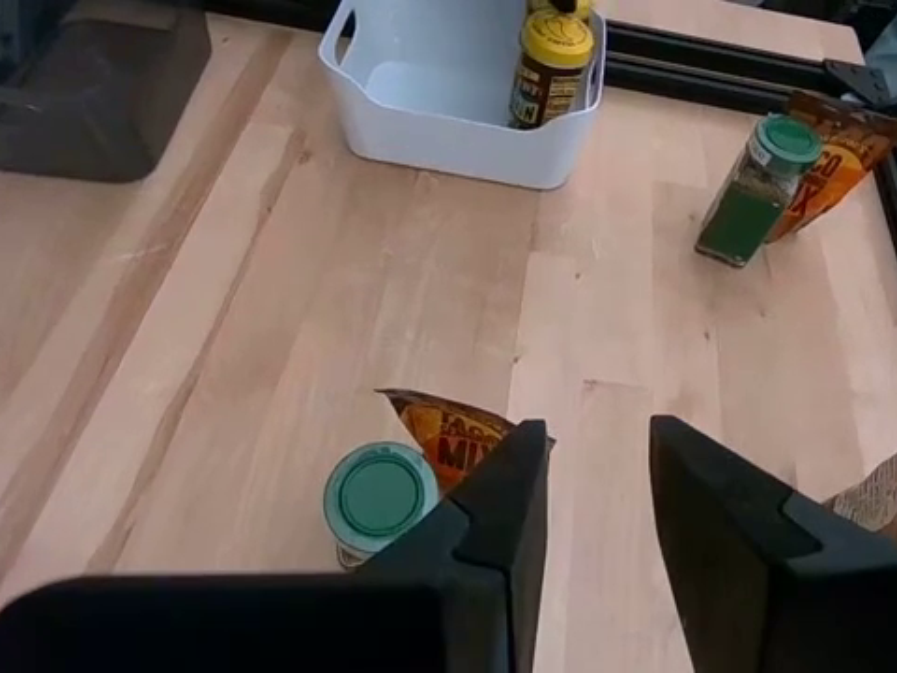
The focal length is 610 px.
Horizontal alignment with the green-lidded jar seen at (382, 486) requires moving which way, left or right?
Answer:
left
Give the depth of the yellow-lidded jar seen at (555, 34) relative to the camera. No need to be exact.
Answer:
40 cm
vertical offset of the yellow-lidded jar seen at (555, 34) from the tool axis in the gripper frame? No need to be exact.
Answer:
up: 10 cm
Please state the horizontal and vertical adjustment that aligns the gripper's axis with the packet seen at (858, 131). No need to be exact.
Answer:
right: 21 cm / up: 4 cm
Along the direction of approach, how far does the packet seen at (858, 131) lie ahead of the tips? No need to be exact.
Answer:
33 cm
